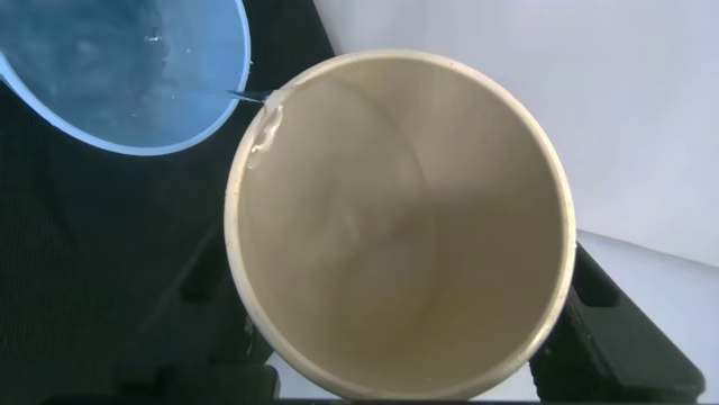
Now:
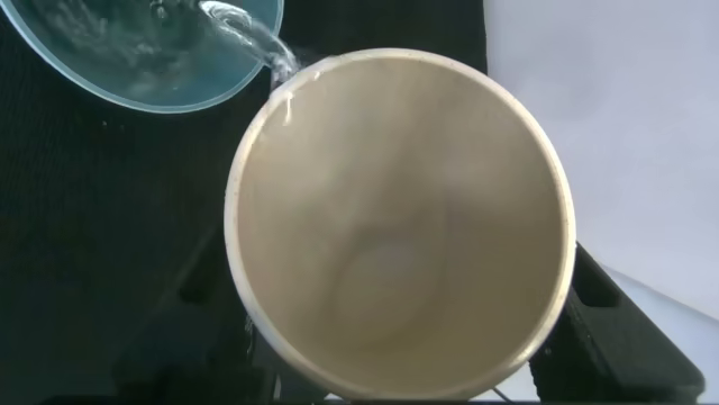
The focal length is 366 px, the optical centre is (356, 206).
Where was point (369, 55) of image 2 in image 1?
moved
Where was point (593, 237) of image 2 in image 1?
hidden
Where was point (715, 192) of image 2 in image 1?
[608, 81]
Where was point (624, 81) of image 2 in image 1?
out of view
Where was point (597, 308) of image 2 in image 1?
on the gripper
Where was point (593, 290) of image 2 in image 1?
on the gripper
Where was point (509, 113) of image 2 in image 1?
moved
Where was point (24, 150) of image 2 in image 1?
out of view
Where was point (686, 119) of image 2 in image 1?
out of view
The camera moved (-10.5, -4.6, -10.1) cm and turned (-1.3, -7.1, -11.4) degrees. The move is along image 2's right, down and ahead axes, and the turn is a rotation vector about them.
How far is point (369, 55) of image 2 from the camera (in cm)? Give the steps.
Same point in image 1: it moved, so can't triangulate
Depth by eye ≈ 8.5 cm
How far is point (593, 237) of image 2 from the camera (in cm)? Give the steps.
Same point in image 1: hidden, so can't triangulate
Depth by eye ≈ 46.3 cm
